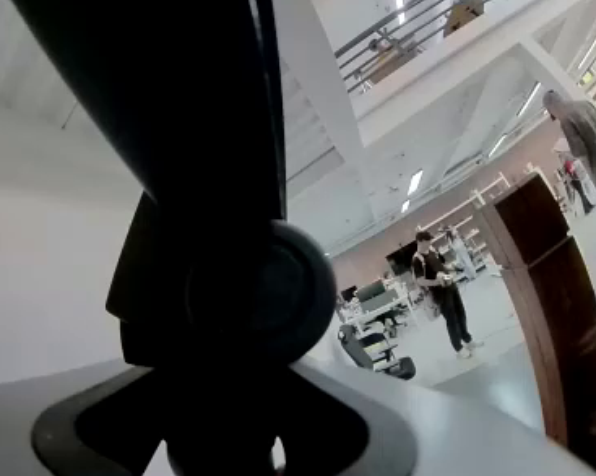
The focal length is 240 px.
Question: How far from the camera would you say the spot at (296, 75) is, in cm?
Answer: roughly 142.1 cm

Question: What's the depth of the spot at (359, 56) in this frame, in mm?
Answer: roughly 2165 mm

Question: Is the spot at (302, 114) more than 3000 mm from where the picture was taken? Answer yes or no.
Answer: no

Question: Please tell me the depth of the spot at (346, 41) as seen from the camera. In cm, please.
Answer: roughly 196.0 cm

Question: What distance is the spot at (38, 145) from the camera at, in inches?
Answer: roughly 27.7 in

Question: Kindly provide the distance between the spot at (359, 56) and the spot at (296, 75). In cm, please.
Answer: roughly 123.9 cm

